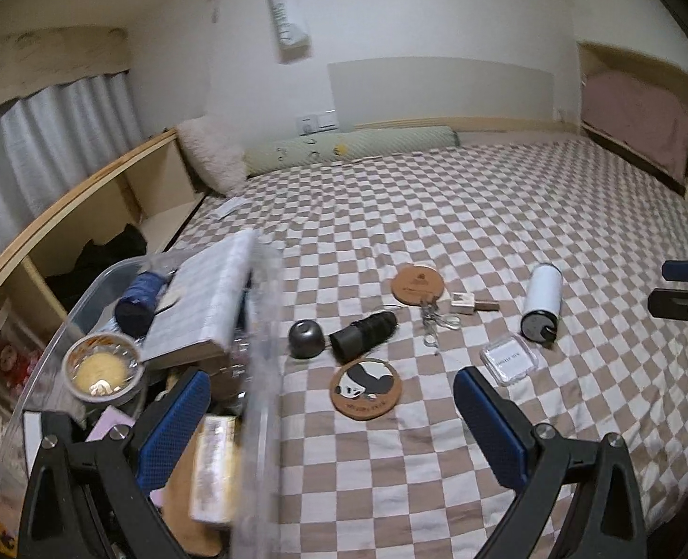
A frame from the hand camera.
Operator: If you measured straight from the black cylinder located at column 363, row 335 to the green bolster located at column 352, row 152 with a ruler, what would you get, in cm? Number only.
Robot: 87.1
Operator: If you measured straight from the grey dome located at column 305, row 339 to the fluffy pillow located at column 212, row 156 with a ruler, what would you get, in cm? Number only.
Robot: 77.3
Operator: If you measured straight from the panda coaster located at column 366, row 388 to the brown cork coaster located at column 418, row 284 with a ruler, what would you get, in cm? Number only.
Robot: 22.3
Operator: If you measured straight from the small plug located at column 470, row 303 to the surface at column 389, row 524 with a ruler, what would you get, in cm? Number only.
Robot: 34.2
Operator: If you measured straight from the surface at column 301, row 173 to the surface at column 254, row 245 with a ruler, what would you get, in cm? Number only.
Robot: 82.3
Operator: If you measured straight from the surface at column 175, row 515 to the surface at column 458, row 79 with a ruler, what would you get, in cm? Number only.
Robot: 148.4
